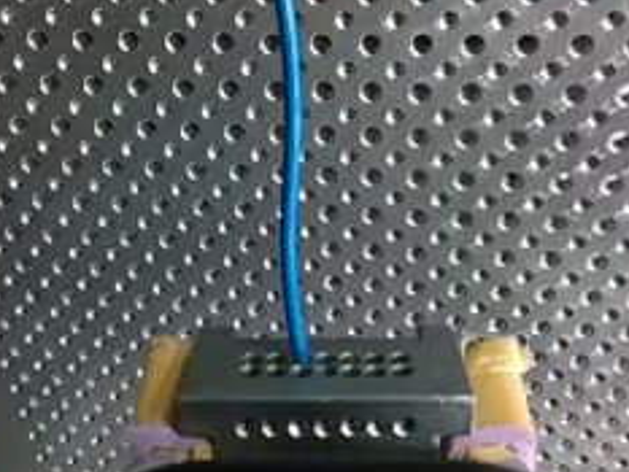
Which is farther out, point (85, 335) or the connector near (322, 403)?
[A] point (85, 335)
[B] the connector near (322, 403)
Answer: A
what is distance of point (6, 71) to the camera
[A] 35.6 centimeters
[B] 52.1 centimeters
Answer: A
What's the difference between how far point (14, 370) is and how far point (425, 17) is from the camera?
[A] 26.2 centimeters
[B] 9.0 centimeters
[C] 15.4 centimeters
Answer: C
Depth estimate for point (422, 308), please.
[A] 19.5 centimeters
[B] 39.4 centimeters
[C] 9.6 centimeters
Answer: B
What distance separates point (506, 281) from the camera?
[A] 22.0 centimeters
[B] 64.6 centimeters
[C] 37.7 centimeters
Answer: C
